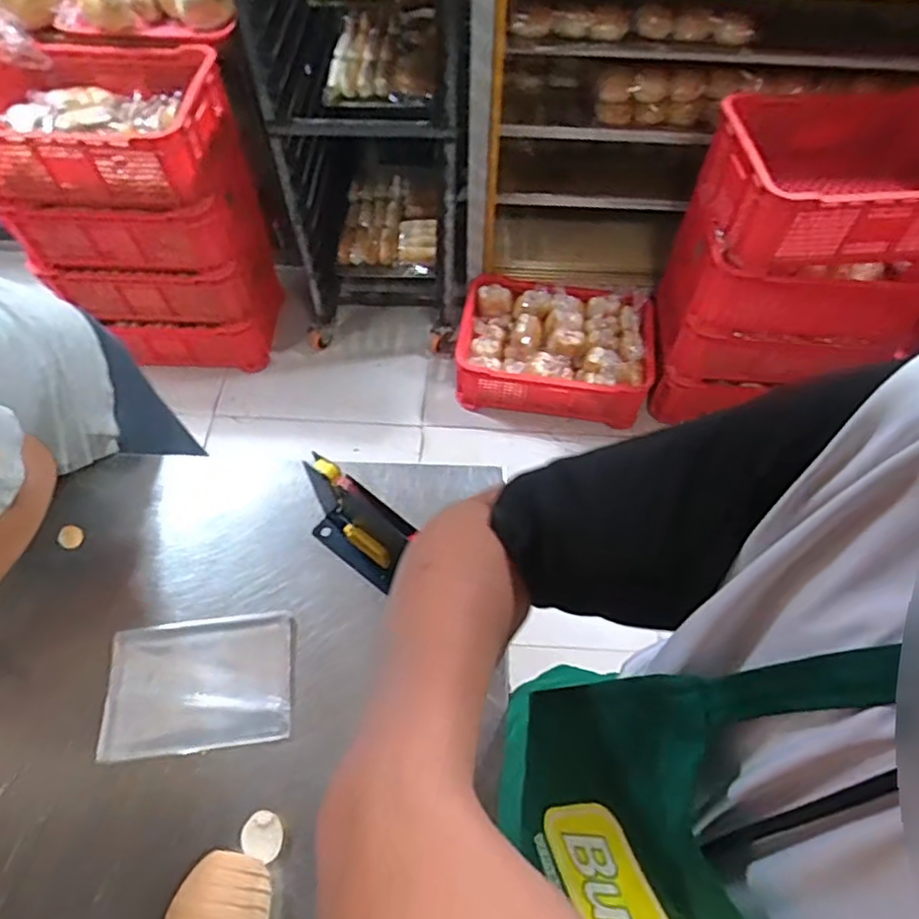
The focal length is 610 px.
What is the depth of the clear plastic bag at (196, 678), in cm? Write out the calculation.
Edge pixels: (104, 700), (293, 678)
Physical size ~ 19.9 cm
Apparent size = sqrt((293 - 104)**2 + (700 - 678)**2) = 190 px
Distance from the camera = focal length * physical size / apparent size = 610 * 19.9 / 190 = 63.9 cm
